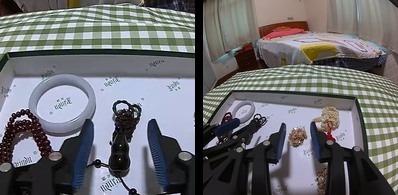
For my depth test, please say which of the counter at pixel (93, 30) and the tray at pixel (90, 63) is the farther object. Return JSON.
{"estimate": "counter"}

From the camera, how far is the surface at (30, 150), in cm? Return JSON.
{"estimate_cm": 14.1}

Identify whichever of the surface at (139, 82) and the surface at (87, 184) lies farther from the camera. Return JSON.
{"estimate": "surface at (139, 82)"}

How much further from the lens than the surface at (108, 180) is the surface at (80, 119), in cm? Return JSON.
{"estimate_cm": 2.7}

If I drew a straight line from the counter at pixel (93, 30) to the tray at pixel (90, 63), how long would it be, in cm? Return JSON.
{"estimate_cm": 9.6}

For this image, determine the depth of the surface at (176, 66). (Unit: cm) Return JSON.
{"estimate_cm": 18.0}

Give me the range from the camera to the surface at (41, 0). (Unit: cm) Return JSON.
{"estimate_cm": 71.7}

